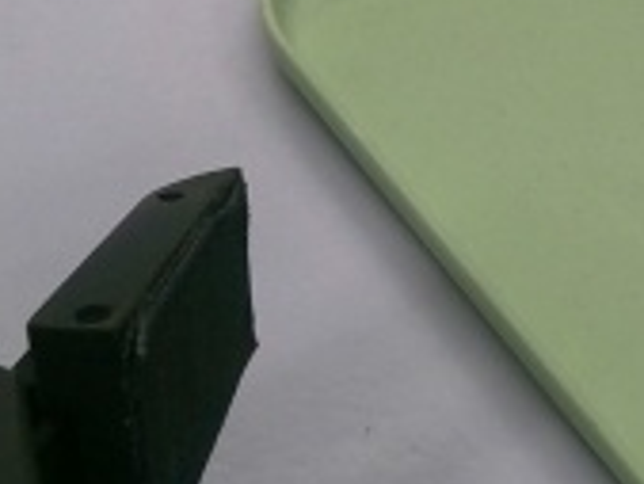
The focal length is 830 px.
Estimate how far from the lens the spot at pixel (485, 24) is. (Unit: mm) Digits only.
222
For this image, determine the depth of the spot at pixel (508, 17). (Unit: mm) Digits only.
224
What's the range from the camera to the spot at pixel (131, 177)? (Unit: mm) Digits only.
197
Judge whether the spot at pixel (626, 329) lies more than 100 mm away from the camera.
Yes.
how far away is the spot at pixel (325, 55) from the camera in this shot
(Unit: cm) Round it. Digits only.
21
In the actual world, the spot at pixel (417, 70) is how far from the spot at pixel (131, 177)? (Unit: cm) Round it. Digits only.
8
